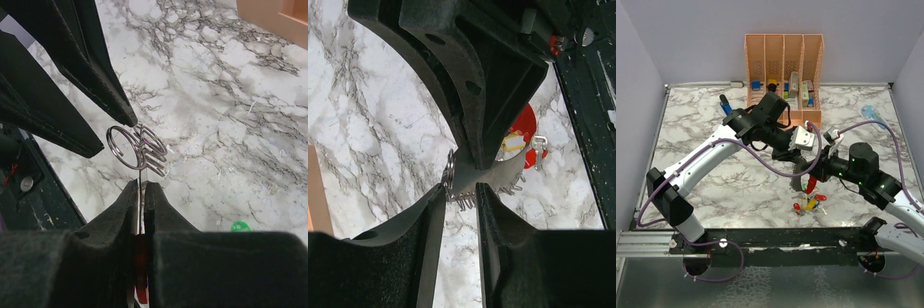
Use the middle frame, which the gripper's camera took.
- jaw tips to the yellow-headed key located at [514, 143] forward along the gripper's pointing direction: 18.4 centimetres
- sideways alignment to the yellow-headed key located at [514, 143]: right 7.3 centimetres
